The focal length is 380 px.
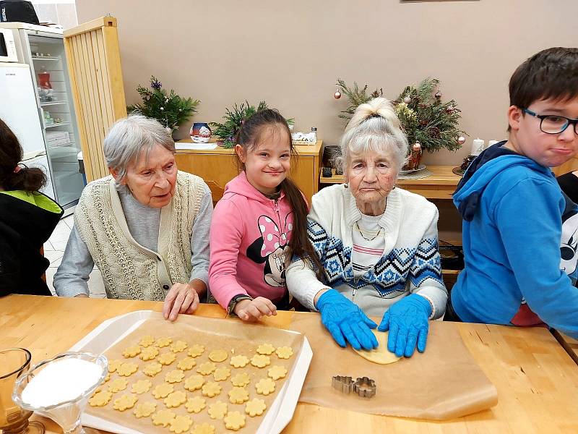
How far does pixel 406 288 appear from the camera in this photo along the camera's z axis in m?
1.34

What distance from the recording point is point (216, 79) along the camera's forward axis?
10.00ft

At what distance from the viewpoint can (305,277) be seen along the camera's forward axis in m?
1.25

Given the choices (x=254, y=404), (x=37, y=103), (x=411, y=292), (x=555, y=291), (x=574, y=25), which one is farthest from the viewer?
(x=37, y=103)

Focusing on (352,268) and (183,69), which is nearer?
(352,268)

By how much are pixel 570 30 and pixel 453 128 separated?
101 cm

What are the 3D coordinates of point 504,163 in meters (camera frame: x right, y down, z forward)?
(0.55, -0.13, 0.97)

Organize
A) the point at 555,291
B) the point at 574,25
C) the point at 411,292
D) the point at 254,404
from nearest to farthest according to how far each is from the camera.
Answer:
the point at 254,404 → the point at 555,291 → the point at 411,292 → the point at 574,25

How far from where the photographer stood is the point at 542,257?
914 millimetres

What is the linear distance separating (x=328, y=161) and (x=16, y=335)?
228cm

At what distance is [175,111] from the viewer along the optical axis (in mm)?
3020

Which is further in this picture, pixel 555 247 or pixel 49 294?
pixel 49 294

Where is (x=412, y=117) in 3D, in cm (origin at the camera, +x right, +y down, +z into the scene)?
(84, -68, 261)

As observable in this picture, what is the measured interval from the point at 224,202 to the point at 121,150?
37 centimetres

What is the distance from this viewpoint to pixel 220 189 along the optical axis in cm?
267

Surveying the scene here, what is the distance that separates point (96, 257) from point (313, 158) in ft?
5.35

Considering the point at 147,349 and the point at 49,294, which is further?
the point at 49,294

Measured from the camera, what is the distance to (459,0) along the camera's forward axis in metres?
2.66

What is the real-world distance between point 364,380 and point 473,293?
0.48 metres

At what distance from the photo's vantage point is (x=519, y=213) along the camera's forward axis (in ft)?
3.03

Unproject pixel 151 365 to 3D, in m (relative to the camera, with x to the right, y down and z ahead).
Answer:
(-0.32, 0.35, 0.89)

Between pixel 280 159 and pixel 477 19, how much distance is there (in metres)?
2.25

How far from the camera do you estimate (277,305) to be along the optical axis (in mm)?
1484
